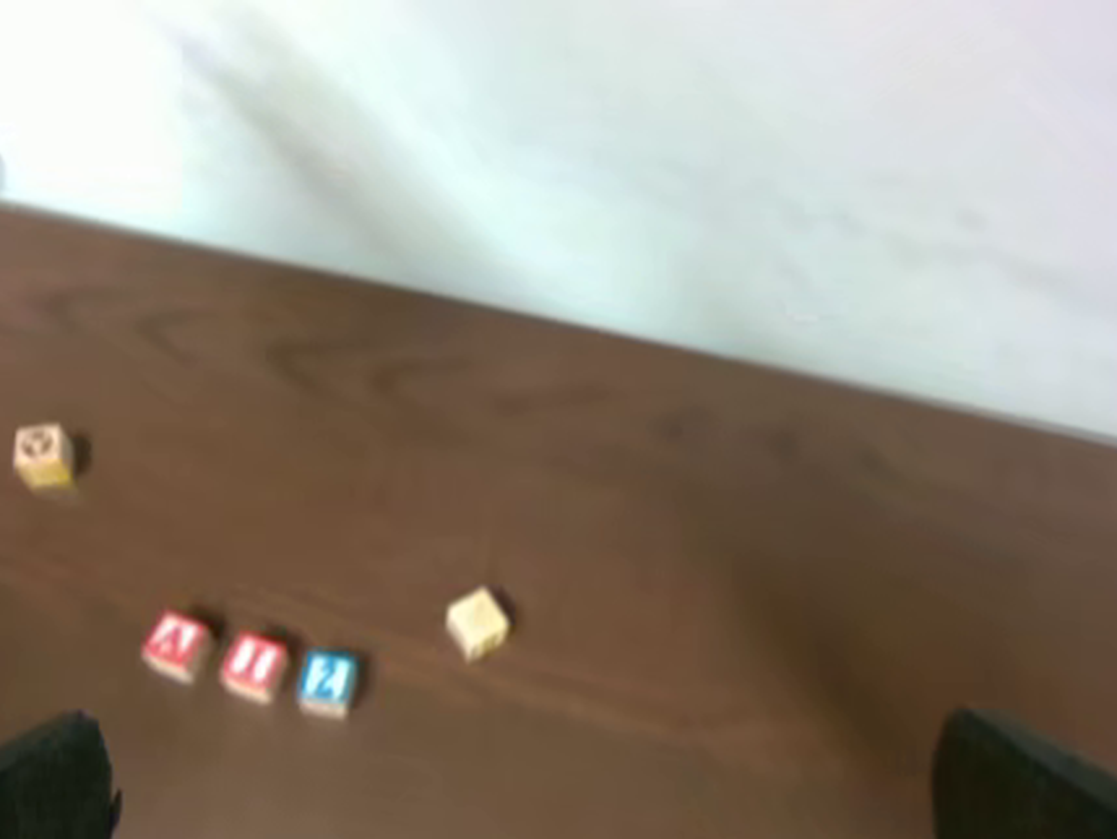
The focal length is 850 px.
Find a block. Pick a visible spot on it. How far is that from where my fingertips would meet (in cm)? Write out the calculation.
Where the fingertips would meet: at (506, 775), depth ≈ 9.5 cm
Block: at (178, 650), depth ≈ 53.5 cm
Forward = object depth - fingertip depth = 53.5 - 9.5 = 44.0 cm
Right of the fingertips ≈ -20.9 cm
Down from the fingertips ≈ 8.3 cm
Distance = √(forward² + right² + down²) = √(44.0² + (-20.9)² + 8.3²) = 49.4 cm
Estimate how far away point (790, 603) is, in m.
0.624
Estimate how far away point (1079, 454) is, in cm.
72.6
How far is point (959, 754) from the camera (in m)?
0.087
